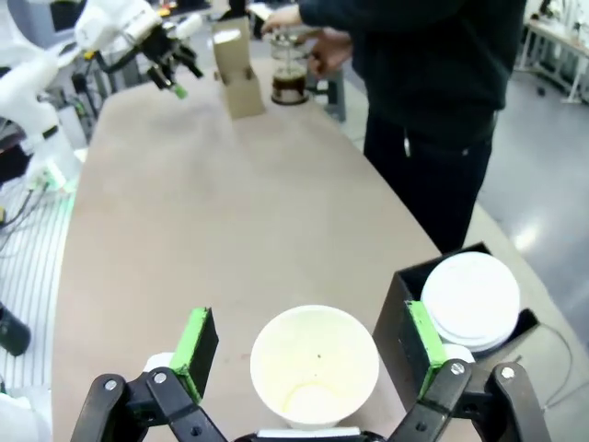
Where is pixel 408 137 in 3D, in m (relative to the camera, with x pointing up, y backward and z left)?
(0.178, -0.613, -0.222)

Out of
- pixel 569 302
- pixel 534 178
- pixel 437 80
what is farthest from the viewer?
pixel 534 178

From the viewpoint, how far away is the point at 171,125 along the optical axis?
77.3 cm

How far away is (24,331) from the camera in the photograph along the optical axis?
512 millimetres

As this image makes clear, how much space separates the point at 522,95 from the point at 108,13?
13.432 feet

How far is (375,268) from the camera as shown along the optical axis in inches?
18.33

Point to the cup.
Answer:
(313,369)

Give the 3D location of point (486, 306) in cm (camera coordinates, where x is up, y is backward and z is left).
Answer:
(-6.5, -24.6, -16.2)

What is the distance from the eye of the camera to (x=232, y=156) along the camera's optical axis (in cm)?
66.5

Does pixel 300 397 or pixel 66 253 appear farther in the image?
pixel 66 253

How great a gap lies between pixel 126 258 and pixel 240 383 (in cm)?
27.9

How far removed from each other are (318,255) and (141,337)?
0.276 meters

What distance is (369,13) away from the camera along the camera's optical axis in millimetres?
420

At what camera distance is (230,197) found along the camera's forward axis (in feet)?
1.899

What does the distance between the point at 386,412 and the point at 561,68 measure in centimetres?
529.1

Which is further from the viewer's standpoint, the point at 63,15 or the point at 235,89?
the point at 63,15

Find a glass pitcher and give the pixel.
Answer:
[287,75]

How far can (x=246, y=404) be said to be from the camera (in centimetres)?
34.3

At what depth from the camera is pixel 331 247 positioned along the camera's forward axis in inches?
19.52
